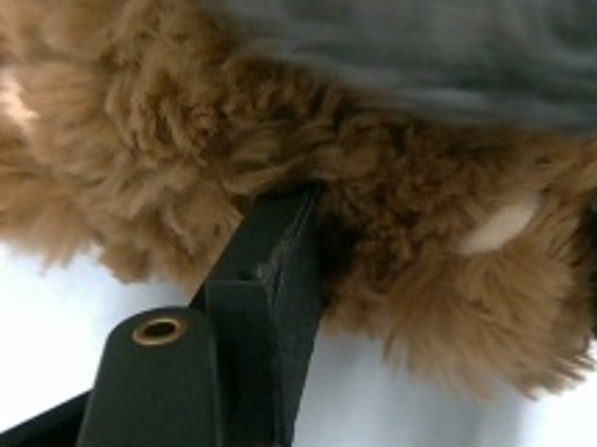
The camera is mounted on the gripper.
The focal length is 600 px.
what depth is pixel 426,323 at
(in centimeters) Format: JSON
Answer:
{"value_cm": 9.4}
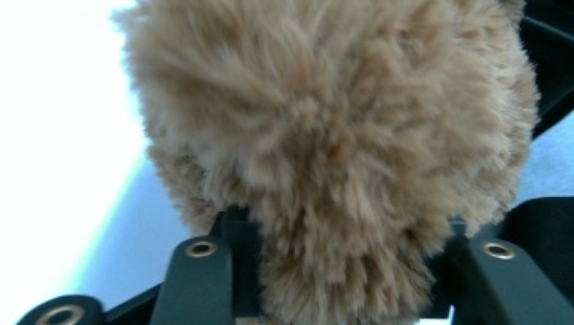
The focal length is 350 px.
what depth is pixel 12,226 at
(in centimeters) Format: JSON
Answer:
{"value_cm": 15.5}
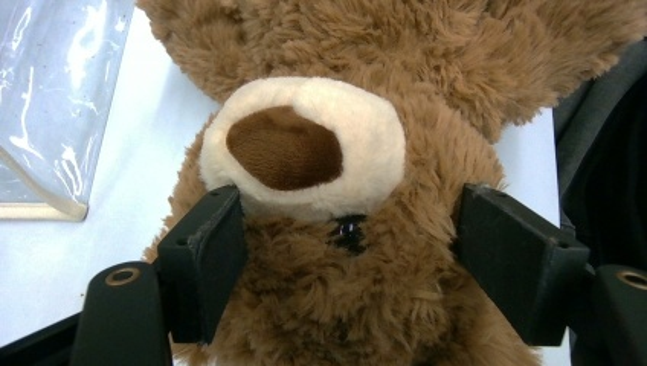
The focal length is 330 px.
what depth is pixel 243,171 at
(in centimeters) Format: JSON
Answer:
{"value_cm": 8.9}
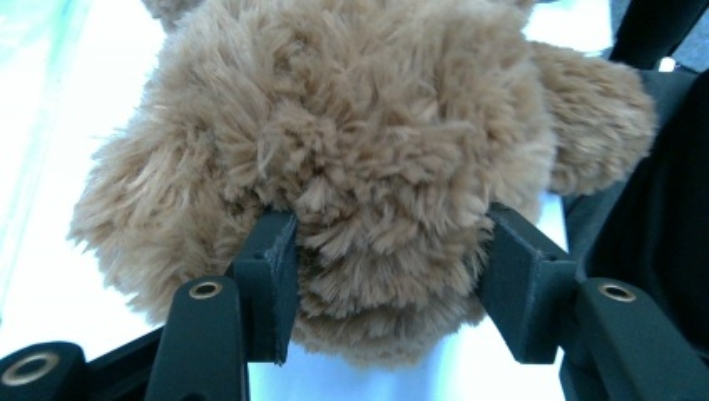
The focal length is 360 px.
what depth is pixel 413,164 at
(in centimeters) Format: JSON
Answer:
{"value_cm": 8.1}
